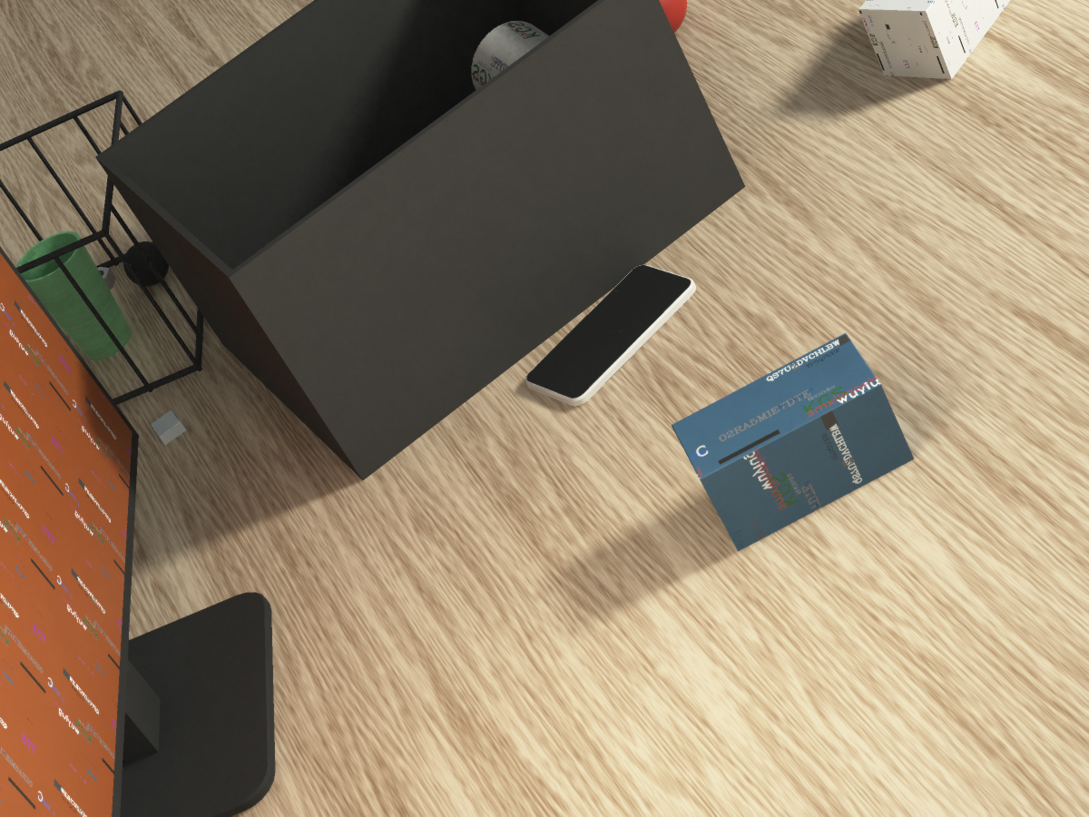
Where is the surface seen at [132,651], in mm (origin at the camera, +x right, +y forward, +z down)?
(-319, 1758, 188)

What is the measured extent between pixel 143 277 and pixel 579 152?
1.796 ft

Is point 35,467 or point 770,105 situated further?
point 770,105

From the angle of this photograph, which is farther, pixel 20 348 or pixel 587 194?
pixel 587 194

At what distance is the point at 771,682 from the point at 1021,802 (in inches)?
8.06

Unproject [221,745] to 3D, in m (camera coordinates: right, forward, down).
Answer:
(-0.232, 1.634, 0.242)

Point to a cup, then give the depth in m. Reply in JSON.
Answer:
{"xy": [71, 300], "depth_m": 2.063}

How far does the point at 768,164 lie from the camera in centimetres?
189.3

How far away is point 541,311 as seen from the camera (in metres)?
1.831

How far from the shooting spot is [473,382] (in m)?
1.825

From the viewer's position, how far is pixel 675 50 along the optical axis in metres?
1.796

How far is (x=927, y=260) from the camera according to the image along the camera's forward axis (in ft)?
5.624

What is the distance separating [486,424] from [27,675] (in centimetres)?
46.0

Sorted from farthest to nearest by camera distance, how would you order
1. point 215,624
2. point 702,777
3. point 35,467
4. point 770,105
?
point 770,105
point 215,624
point 35,467
point 702,777

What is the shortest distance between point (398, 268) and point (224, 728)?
37.4cm

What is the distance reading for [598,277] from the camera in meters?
1.846

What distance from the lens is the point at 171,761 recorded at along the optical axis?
5.396 feet

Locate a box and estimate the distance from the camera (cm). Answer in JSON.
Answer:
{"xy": [793, 441], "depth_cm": 152.9}

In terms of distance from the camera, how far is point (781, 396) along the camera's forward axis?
1553mm
